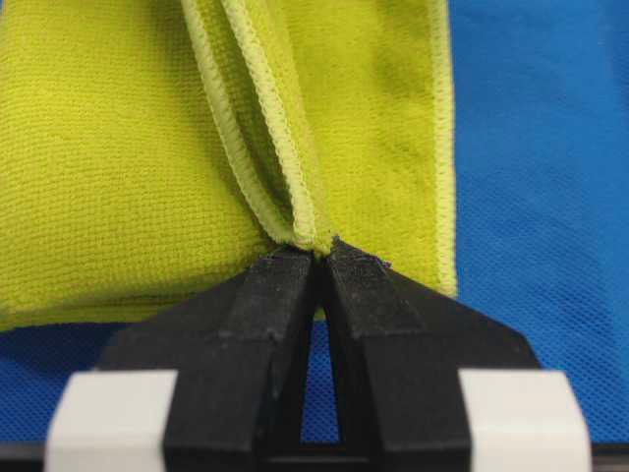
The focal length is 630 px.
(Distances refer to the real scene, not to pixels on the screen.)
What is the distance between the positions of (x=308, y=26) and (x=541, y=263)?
98mm

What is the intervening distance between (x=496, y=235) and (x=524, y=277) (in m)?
0.015

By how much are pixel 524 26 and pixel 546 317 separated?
97 millimetres

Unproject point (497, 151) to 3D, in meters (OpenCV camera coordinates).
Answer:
(0.060, -0.025, 0.192)

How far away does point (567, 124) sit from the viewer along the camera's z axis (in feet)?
0.634

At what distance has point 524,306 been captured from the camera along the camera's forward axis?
17.7 centimetres

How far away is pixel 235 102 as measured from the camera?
0.159 m

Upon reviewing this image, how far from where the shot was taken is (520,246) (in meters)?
0.182

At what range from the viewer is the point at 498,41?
204mm

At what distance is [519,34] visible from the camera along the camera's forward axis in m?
0.204

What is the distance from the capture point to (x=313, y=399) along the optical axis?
181 mm

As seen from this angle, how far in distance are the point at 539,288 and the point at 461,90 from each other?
6.7 centimetres

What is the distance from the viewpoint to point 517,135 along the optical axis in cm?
19.3

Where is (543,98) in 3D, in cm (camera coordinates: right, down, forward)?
(7.5, -4.2, 19.6)

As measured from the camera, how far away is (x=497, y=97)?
0.649ft

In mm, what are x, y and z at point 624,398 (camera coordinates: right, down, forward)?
(85, 44, 165)

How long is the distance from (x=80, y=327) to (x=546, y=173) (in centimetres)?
15.0
